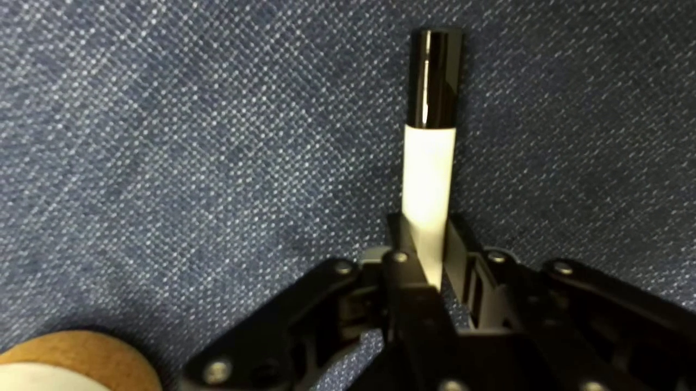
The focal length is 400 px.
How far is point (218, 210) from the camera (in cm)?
16.5
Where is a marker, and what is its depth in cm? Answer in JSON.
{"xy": [436, 42], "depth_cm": 13.4}
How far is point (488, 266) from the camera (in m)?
0.123
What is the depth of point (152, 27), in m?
0.143
